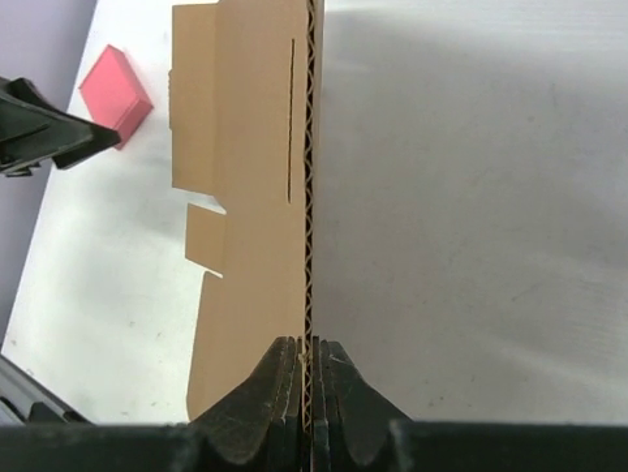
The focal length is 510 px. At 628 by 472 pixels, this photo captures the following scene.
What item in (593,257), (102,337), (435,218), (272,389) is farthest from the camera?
(102,337)

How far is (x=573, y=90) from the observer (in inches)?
15.46

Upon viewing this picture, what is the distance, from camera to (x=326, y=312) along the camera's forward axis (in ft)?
1.559

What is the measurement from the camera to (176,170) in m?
0.553

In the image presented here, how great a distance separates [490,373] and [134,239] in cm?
45.9

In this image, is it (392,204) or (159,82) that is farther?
(159,82)

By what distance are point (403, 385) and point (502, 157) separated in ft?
0.663

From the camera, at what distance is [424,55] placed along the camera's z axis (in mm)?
470

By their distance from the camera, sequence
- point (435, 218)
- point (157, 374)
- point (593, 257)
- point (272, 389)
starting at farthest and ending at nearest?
point (157, 374) > point (435, 218) > point (593, 257) > point (272, 389)

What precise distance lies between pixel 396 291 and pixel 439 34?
23.2 cm

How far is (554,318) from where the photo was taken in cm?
36.9

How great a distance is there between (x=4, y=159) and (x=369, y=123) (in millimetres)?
327

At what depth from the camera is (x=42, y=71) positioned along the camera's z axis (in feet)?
2.599

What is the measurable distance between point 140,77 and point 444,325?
0.533 metres

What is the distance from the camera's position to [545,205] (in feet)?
1.272

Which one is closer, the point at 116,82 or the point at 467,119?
the point at 467,119

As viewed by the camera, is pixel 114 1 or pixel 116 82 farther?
pixel 114 1

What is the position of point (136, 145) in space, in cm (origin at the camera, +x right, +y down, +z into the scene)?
(-23.7, -12.0, 68.4)

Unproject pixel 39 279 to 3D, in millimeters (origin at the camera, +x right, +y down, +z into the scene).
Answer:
(-411, 66, 759)

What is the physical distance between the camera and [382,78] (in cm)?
49.0

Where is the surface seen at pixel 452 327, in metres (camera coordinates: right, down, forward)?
(0.111, 0.074, 0.408)

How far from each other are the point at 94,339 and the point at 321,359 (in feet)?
2.052

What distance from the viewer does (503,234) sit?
0.401 metres
